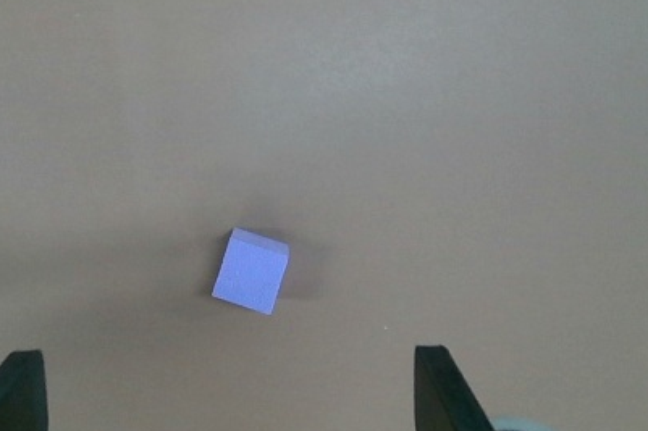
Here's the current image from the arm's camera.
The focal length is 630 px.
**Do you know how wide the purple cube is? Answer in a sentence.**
For the purple cube, the width is 0.062 meters.

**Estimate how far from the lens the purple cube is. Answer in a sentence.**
The z-distance from the camera to the purple cube is 0.599 meters.

